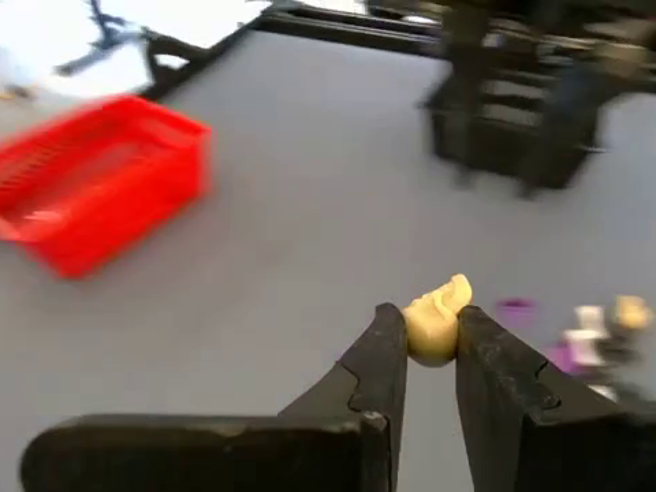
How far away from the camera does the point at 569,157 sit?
1.124ft

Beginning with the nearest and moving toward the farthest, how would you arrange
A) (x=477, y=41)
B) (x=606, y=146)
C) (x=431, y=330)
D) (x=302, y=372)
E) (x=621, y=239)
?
(x=431, y=330)
(x=477, y=41)
(x=302, y=372)
(x=621, y=239)
(x=606, y=146)

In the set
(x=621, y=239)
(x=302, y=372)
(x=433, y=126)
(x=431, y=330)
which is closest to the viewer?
(x=431, y=330)

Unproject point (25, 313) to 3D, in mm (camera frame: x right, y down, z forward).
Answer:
(-196, 44, 305)

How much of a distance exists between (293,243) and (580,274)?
0.697 ft

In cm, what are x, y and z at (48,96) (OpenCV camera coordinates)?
(-140.9, -75.9, 237.2)

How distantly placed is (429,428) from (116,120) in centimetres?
35.3

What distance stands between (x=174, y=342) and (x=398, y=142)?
0.272 metres

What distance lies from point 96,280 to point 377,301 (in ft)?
0.643

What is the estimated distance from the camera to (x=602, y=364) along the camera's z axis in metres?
0.253

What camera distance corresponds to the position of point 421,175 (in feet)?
1.287

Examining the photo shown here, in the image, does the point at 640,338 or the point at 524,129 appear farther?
the point at 524,129

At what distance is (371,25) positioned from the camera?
616mm

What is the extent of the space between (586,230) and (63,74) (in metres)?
2.909

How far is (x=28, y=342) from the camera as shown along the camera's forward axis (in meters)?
0.289

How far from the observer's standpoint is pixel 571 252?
319mm

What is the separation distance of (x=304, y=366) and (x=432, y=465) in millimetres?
90

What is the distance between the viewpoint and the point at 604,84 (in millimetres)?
199

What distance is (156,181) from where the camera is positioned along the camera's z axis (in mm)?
330

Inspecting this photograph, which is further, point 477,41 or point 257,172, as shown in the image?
point 257,172

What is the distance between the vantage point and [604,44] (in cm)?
19.8

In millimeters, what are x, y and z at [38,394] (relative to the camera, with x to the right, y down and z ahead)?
(-163, 84, 263)

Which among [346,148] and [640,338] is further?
[346,148]
